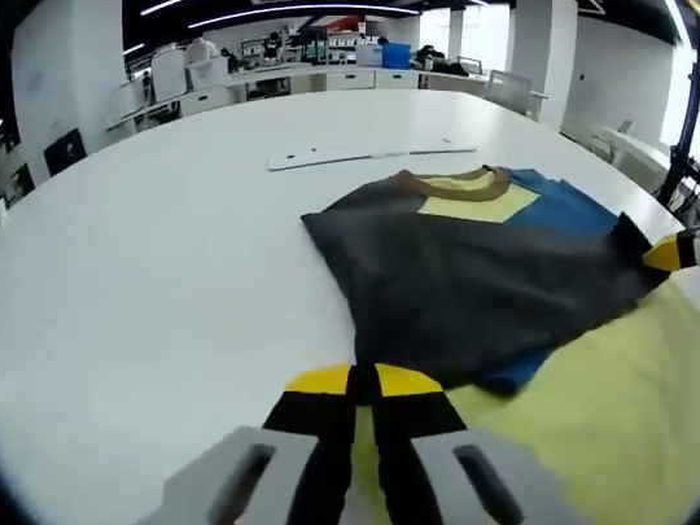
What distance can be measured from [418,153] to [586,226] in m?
0.226

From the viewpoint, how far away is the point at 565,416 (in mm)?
94

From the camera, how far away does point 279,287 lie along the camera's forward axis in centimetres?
17.4

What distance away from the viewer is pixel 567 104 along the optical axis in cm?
282.3

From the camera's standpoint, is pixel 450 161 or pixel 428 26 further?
pixel 428 26

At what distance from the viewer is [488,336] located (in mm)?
132

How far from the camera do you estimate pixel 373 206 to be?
22.3cm

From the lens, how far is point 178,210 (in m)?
0.253

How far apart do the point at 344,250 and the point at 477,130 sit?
41.3 centimetres

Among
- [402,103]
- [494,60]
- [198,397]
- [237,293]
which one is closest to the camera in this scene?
[198,397]

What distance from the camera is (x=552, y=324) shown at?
0.432 ft

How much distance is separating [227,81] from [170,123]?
1415 mm

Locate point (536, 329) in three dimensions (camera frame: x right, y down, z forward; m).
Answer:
(0.109, 0.041, 0.131)

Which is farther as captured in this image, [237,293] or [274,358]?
[237,293]

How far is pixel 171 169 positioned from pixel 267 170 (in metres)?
0.194

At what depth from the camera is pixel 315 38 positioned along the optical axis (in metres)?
4.117

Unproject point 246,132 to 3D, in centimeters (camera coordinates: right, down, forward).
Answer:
(-18.9, -23.3, 43.3)

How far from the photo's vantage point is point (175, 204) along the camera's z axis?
264 millimetres

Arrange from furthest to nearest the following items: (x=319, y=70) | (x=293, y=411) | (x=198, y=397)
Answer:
(x=319, y=70) → (x=198, y=397) → (x=293, y=411)

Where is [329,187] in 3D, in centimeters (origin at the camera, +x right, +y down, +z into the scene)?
(-2.0, -7.5, 26.6)

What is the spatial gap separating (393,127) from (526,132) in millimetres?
319

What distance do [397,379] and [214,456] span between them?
68 mm

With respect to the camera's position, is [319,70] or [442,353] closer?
[442,353]
